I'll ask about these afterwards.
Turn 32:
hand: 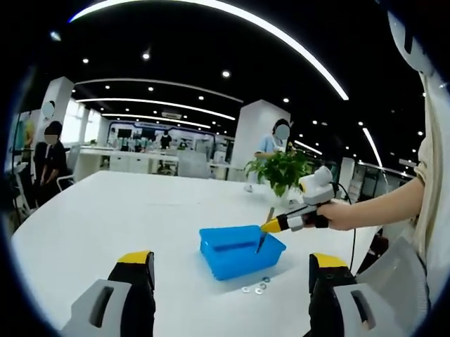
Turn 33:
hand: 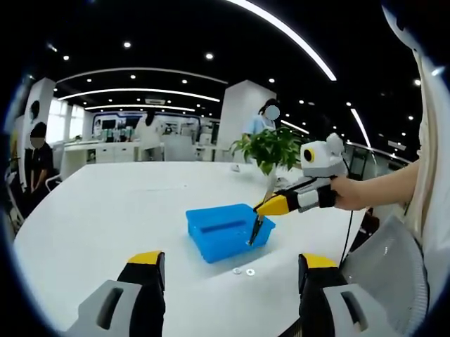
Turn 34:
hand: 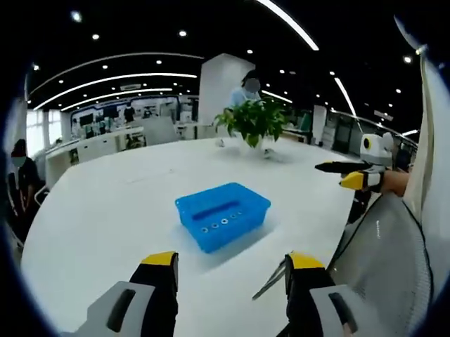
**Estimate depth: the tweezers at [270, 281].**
It's about 0.191 m away.

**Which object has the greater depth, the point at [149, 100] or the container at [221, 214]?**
The point at [149, 100], by depth.

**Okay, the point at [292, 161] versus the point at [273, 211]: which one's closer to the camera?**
Pretty sure it's the point at [273, 211].

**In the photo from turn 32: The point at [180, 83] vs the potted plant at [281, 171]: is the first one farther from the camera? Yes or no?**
Yes.

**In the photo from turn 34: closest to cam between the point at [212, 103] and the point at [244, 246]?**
The point at [244, 246] is nearer the lens.

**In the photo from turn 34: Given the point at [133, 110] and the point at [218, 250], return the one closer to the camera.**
The point at [218, 250], by the look of it.

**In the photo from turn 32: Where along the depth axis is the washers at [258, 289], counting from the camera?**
Looks like 0.223 m.

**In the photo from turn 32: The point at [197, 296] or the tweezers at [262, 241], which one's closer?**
The point at [197, 296] is closest.

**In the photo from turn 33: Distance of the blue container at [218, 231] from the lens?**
That's 0.341 m.

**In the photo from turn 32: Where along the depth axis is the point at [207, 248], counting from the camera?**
It's 0.264 m away.

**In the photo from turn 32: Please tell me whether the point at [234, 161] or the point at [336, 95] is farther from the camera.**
The point at [234, 161] is further.

